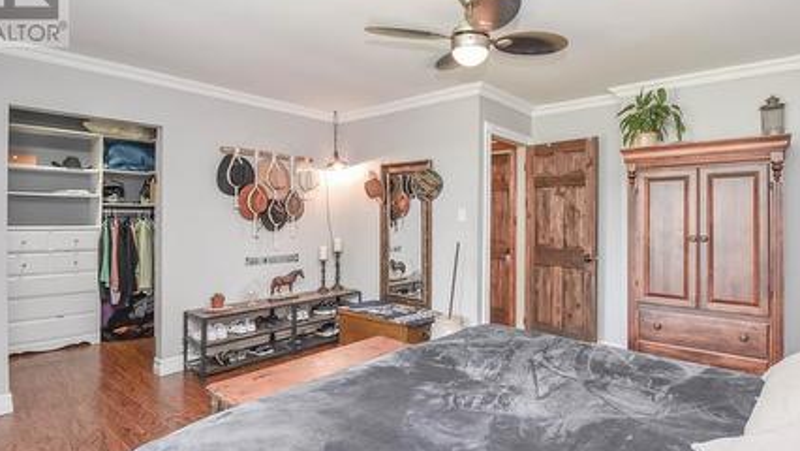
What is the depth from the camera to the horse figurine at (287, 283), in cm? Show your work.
Edge pixels: (270, 289), (304, 276)
Physical size across the view ≈ 35.8 cm
Apparent size = sqrt((304 - 270)^2 + (289 - 276)^2) = 36 px
Focal length ≈ 460 px
Depth = focal length * physical size / apparent size = 460 * 35.8 / 36 = 457.4 cm
